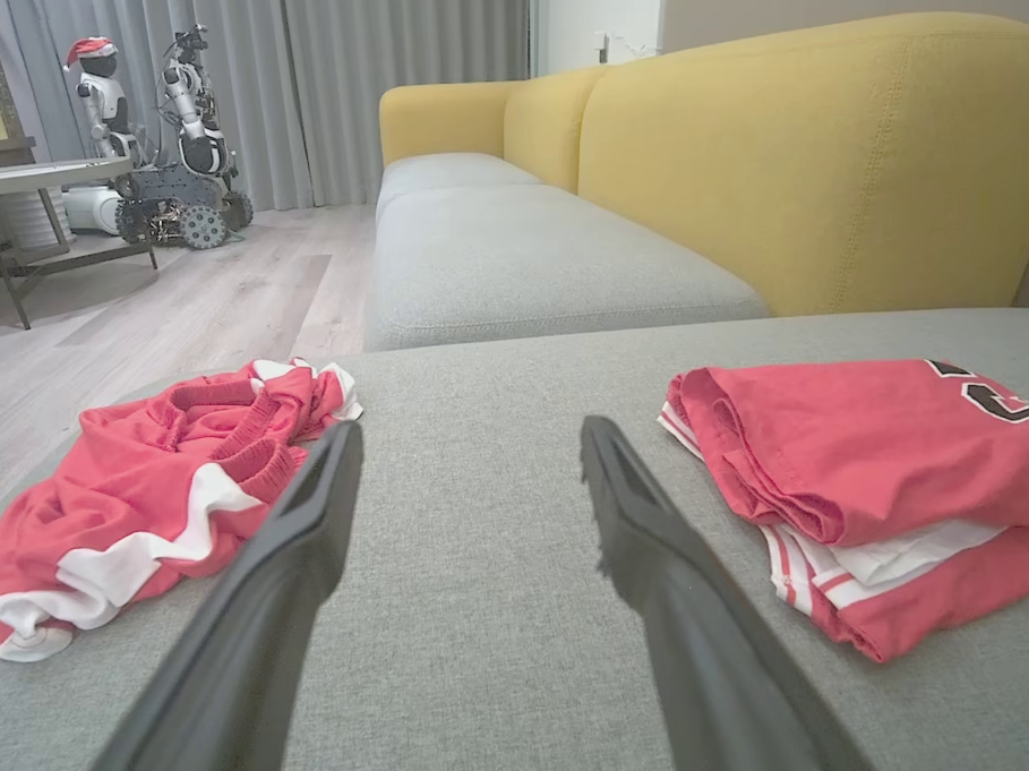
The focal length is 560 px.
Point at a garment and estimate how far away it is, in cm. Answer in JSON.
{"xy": [874, 464], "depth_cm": 27.2}
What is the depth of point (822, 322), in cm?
55.7
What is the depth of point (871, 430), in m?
0.29
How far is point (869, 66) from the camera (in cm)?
64.1
